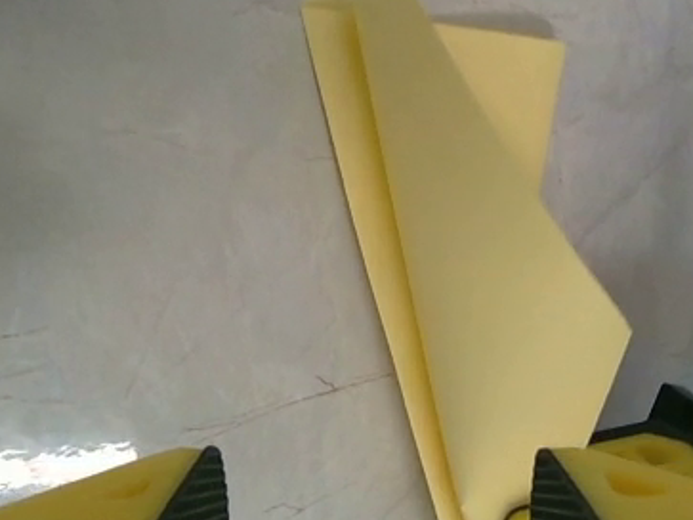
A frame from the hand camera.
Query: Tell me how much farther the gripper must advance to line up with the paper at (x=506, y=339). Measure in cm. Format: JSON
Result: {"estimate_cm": 6.7}
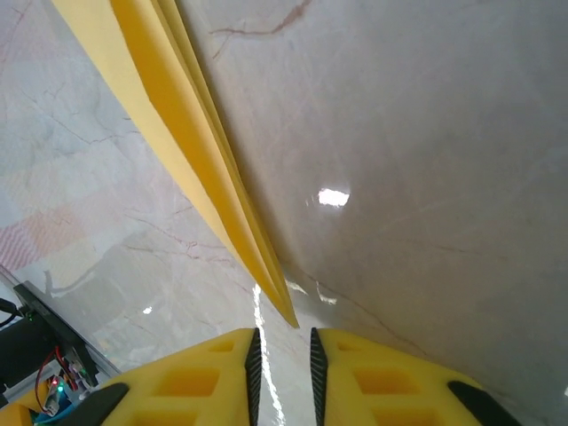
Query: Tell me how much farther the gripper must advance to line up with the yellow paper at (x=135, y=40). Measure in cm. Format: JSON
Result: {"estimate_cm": 2.6}
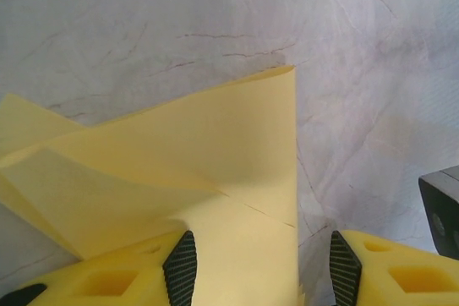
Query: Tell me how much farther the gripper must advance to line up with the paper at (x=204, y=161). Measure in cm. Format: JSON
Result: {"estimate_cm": 1.0}
